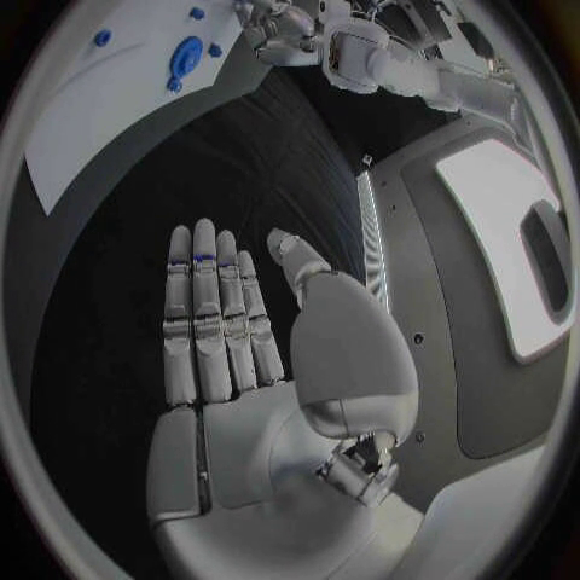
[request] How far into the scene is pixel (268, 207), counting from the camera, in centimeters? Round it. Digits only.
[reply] 87
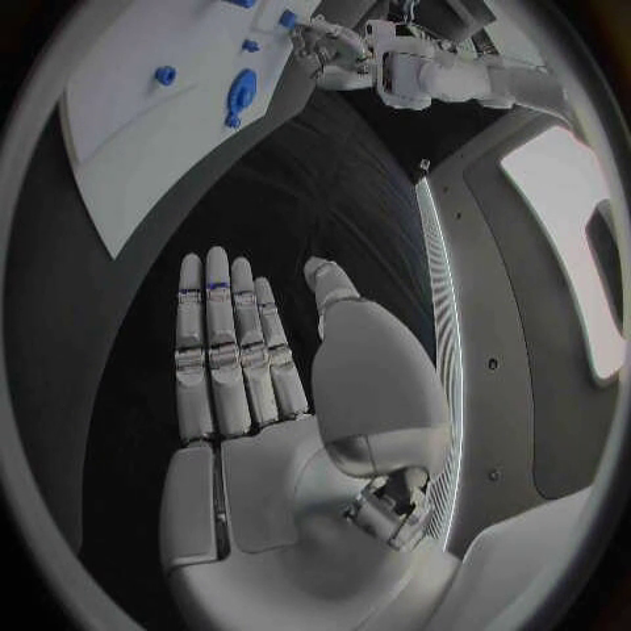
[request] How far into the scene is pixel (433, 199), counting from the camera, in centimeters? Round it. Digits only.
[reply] 195
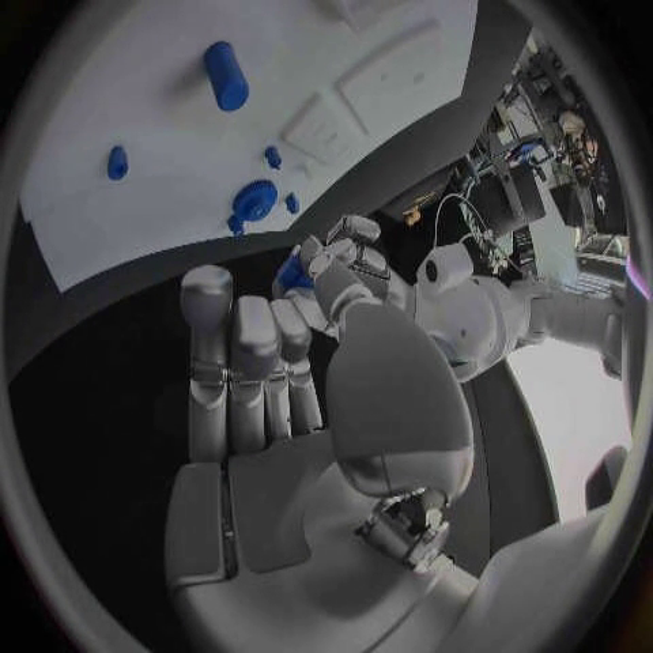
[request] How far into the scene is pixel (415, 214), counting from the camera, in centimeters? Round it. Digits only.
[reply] 165
